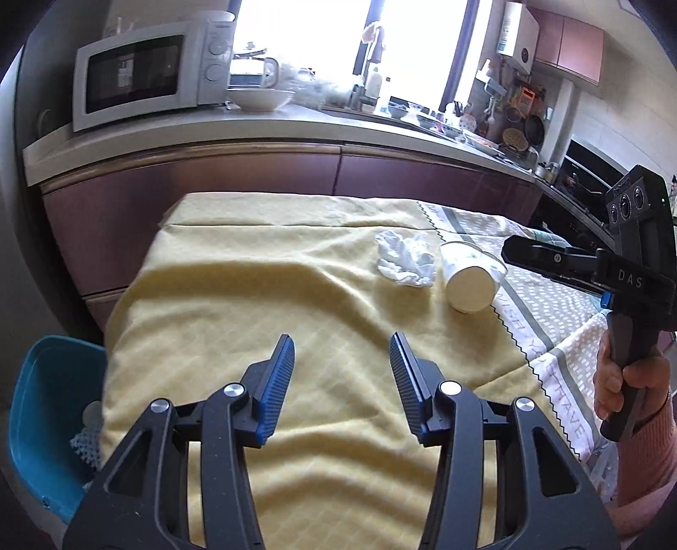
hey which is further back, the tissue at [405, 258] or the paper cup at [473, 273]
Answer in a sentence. From the camera's viewpoint, the farther of the tissue at [405, 258] and the paper cup at [473, 273] is the tissue.
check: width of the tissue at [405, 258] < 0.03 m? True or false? False
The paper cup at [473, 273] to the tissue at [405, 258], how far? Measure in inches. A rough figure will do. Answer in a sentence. Measured in 3D, the distance from the paper cup at [473, 273] to the tissue at [405, 258] is 3 in.
